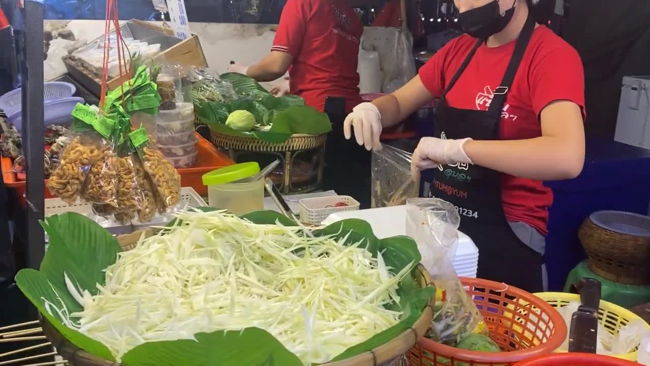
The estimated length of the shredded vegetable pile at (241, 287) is 55 cm.
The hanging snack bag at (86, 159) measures 10 cm across.
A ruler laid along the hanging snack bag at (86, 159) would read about 20 cm.
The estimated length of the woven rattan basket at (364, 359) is 51 cm.
